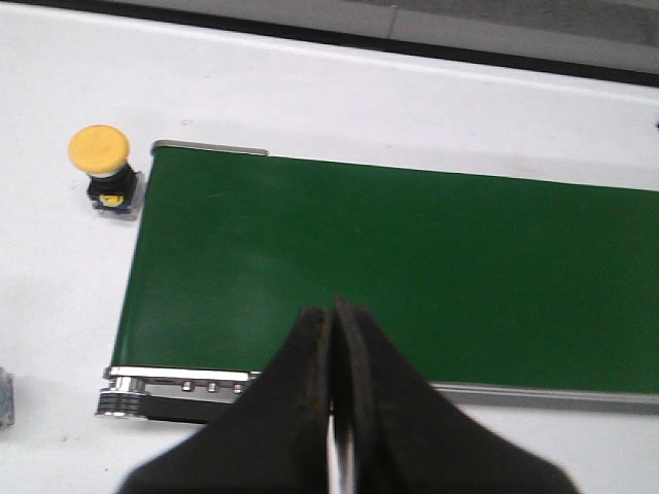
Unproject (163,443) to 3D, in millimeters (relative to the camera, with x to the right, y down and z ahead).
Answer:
(-108, 142, 329)

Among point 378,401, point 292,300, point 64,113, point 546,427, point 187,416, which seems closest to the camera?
point 378,401

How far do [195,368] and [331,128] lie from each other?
252mm

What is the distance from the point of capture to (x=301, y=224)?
337 mm

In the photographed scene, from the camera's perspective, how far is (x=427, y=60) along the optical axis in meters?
0.511

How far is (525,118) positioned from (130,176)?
362mm

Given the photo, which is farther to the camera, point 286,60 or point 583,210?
point 286,60

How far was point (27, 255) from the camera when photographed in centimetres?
37.2

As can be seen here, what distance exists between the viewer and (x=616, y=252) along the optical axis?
358 millimetres

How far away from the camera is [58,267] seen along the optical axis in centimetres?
37.1

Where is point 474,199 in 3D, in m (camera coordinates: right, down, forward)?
(0.103, -0.018, 0.363)

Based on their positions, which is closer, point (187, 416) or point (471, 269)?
point (187, 416)

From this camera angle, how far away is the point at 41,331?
349 millimetres

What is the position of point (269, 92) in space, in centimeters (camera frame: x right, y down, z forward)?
(-5.6, -12.2, 46.7)

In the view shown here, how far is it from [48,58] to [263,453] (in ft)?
1.619

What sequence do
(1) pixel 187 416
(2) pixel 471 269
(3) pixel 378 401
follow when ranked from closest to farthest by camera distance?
(3) pixel 378 401 < (1) pixel 187 416 < (2) pixel 471 269

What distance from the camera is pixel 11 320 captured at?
350 millimetres

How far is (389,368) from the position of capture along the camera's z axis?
3.43 inches

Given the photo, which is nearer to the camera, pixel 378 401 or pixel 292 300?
pixel 378 401

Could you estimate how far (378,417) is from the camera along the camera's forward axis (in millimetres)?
72

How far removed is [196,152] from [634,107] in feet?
1.449

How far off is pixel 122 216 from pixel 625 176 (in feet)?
1.462

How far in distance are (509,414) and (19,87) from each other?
18.69 inches
